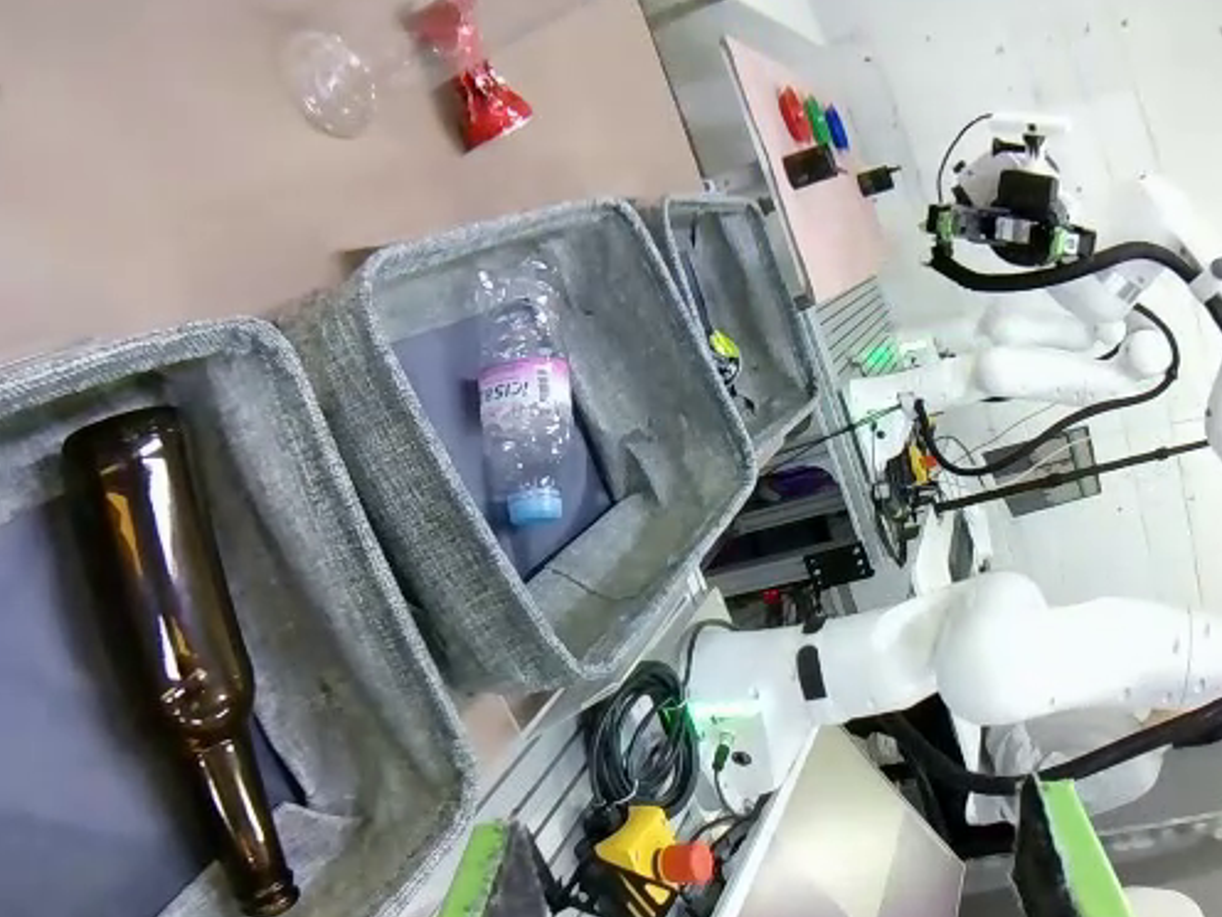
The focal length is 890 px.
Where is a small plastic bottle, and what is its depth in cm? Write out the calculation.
Position in the image: (523, 378)
Opposite edges: (482, 416), (570, 406)
Size in the image = √((570 − 482)² + (416 − 406)²) = 89 px
Real size ≈ 5.3 cm
Depth = focal length × real size ÷ size in the image = 890 × 5.3 ÷ 89 = 53.0 cm
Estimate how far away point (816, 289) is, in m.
1.801
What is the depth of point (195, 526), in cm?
26.8
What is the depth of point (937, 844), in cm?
127.6
